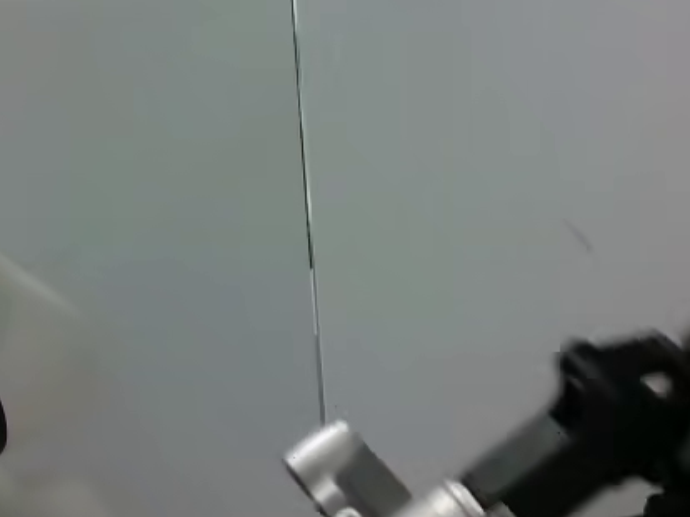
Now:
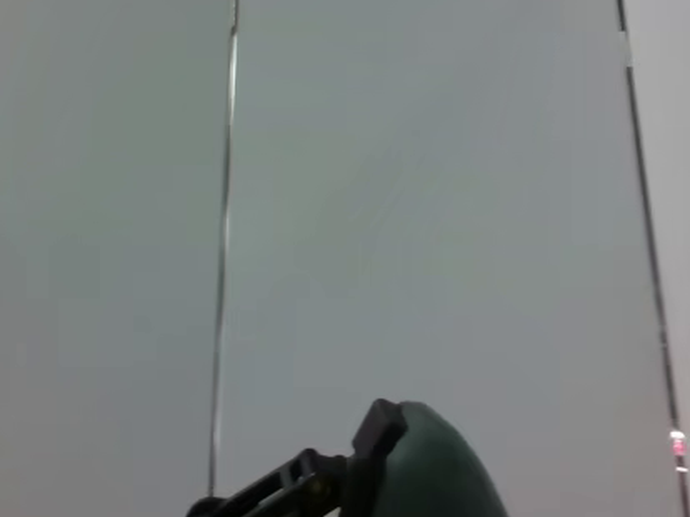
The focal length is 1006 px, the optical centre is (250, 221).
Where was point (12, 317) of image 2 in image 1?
[99, 94]
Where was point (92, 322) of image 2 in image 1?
[175, 91]
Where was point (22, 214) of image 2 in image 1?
out of view
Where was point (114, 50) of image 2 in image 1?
out of view
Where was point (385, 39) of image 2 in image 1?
out of view
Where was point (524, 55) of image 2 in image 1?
out of view
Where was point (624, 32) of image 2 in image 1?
out of view
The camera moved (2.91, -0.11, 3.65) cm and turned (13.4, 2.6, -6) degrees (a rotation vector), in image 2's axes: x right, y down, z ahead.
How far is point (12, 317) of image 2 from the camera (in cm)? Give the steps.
In image 1: (99, 94)
Lens distortion: small
Corrected for the turn = (99, 94) rotated by (-13.4, -2.6, 6) degrees = (54, 312)
Parallax in x = 54 - 12 = 42 px
Pixels from centre = 54 - 250 = -196 px
Depth = (focal length × move right - pixels from centre × move ahead) / parallax = (1006 × 2.91 - (-196) × 3.65) / 42 = (2927.46 - (-715.4)) / 42 = 3642.86 / 42 = 86.7 cm
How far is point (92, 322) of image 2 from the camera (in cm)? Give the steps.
In image 1: (175, 91)
Lens distortion: small
Corrected for the turn = (175, 91) rotated by (-13.4, -2.6, 6) degrees = (131, 317)
Parallax in x = 131 - 92 = 39 px
Pixels from centre = 131 - 250 = -119 px
Depth = (focal length × move right - pixels from centre × move ahead) / parallax = (1006 × 2.91 - (-119) × 3.65) / 39 = (2927.46 - (-434.35)) / 39 = 3361.81 / 39 = 86.2 cm
